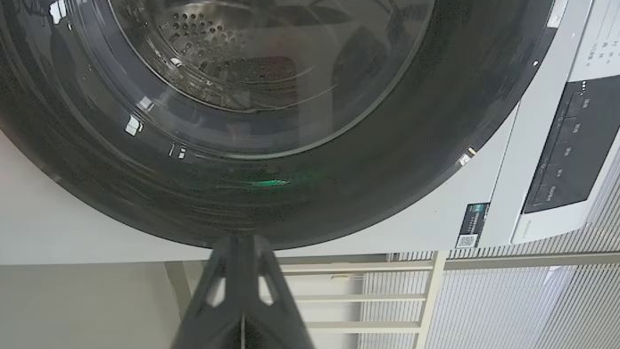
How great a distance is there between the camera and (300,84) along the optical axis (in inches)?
17.07

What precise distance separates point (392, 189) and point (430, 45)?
0.431 feet

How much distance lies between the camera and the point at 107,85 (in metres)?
0.40

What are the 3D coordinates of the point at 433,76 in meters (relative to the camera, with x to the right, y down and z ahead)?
(0.103, -0.083, 0.392)

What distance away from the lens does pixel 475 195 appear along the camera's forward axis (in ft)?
1.51

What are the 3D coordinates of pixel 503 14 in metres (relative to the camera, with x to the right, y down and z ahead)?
(0.144, -0.120, 0.353)

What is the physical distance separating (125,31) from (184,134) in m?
0.12

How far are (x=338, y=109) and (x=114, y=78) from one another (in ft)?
0.73

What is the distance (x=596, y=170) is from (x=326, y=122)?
260 millimetres

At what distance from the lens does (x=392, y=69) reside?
404 millimetres

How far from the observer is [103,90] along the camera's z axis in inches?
15.65

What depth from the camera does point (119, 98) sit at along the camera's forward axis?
1.365 feet

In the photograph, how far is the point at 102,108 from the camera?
0.40m

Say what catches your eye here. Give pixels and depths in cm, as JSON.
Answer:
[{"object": "door", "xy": [250, 44], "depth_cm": 42.1}]

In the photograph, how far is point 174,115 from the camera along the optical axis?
0.44 m
